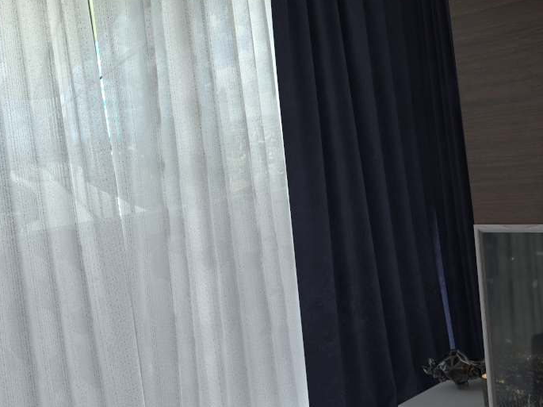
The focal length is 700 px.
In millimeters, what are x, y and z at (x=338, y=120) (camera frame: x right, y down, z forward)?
(353, -436, 3645)

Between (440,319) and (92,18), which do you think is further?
(440,319)

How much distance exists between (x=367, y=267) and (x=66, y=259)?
166 centimetres

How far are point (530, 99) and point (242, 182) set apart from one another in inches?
56.5

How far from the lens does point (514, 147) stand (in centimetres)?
221

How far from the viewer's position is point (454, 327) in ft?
13.8

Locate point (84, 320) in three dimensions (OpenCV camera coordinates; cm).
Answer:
(-71, 44, 267)

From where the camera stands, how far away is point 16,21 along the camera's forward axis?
252 centimetres

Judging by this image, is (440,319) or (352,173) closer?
(352,173)

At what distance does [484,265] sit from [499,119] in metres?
0.49

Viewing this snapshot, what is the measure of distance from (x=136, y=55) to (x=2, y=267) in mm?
1003

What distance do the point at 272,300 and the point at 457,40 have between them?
159 centimetres

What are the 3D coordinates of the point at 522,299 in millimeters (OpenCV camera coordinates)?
(800, 304, 2247)

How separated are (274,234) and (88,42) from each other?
1.24 meters

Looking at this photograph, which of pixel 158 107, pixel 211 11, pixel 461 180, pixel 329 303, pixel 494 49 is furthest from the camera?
pixel 461 180

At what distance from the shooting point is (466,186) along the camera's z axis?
3988mm

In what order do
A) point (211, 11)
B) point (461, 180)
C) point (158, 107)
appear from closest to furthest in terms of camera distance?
1. point (158, 107)
2. point (211, 11)
3. point (461, 180)

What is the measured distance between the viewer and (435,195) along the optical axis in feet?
13.6

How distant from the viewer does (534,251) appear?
2200 millimetres

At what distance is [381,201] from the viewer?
379 centimetres

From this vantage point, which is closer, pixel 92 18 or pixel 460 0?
pixel 460 0

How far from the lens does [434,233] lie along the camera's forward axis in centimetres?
419

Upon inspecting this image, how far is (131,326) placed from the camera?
2830mm
